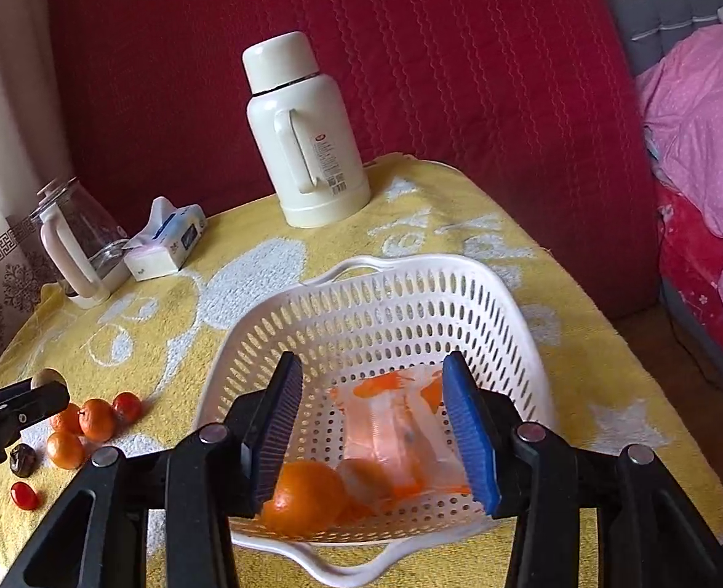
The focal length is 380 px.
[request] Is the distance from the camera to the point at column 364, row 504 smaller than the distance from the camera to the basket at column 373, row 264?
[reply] yes
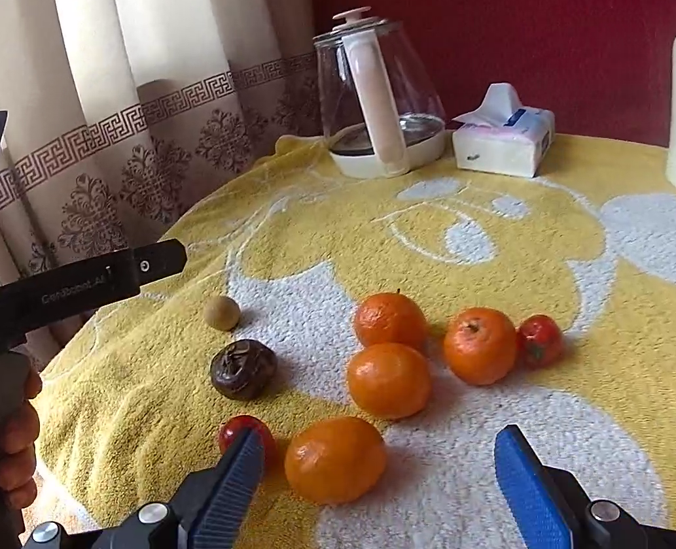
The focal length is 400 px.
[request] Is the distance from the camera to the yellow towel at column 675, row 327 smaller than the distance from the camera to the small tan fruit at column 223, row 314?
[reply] yes
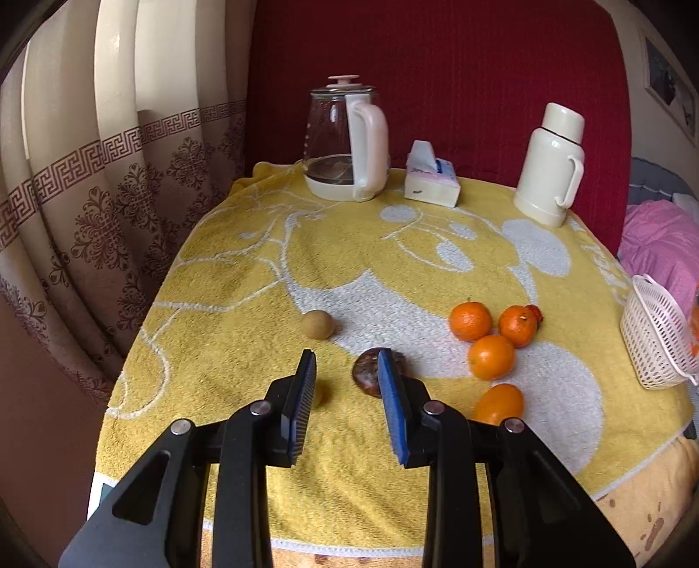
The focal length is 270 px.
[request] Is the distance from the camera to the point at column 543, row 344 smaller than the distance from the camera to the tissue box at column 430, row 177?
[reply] yes
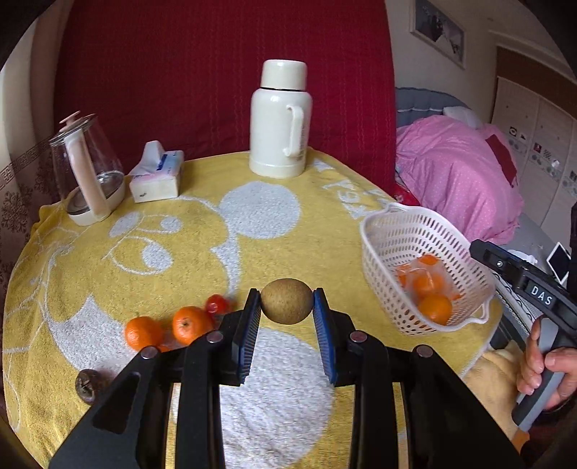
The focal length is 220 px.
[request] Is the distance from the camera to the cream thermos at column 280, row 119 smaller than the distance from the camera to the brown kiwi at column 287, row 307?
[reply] no
